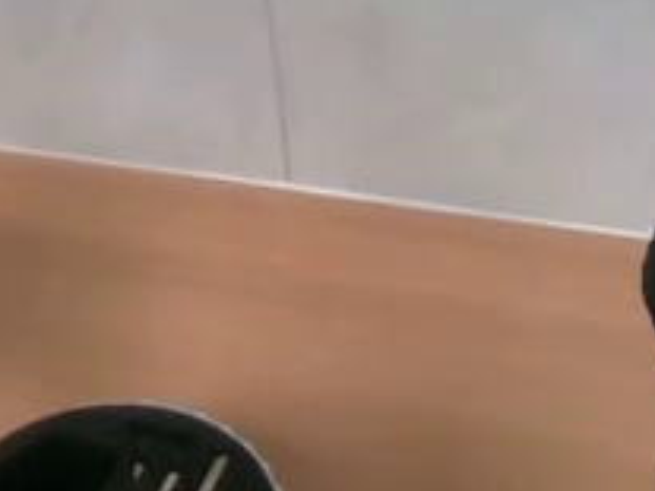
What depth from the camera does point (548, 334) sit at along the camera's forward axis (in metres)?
0.702

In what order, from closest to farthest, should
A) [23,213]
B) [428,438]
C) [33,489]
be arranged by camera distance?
[33,489] < [428,438] < [23,213]

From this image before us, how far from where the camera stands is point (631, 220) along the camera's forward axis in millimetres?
759

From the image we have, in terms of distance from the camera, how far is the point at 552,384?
0.667 metres

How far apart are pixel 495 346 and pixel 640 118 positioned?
0.176 metres

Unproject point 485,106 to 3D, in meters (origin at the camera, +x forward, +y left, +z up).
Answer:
(0.740, -0.106, 0.097)

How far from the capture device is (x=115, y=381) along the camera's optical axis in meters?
0.698

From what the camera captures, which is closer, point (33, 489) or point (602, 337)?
point (33, 489)

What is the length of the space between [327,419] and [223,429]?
0.248 m

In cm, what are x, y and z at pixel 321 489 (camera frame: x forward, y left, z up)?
(61.6, 0.6, -14.6)

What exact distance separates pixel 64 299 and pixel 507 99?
358 mm

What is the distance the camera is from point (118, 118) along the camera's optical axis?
86.5 cm

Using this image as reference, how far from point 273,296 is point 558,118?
233mm

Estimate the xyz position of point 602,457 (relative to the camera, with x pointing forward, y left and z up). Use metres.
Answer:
(0.620, -0.157, -0.124)

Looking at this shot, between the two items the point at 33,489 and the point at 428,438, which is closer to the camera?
the point at 33,489

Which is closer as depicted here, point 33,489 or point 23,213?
point 33,489

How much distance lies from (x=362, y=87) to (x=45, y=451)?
0.437m

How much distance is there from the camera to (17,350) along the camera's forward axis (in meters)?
0.740

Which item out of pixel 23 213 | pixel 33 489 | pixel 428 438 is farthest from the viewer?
pixel 23 213

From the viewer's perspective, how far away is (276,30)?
0.756m

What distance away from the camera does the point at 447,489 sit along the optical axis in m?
0.611

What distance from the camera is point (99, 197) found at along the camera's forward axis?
2.890 ft

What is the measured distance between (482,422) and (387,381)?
0.068 metres
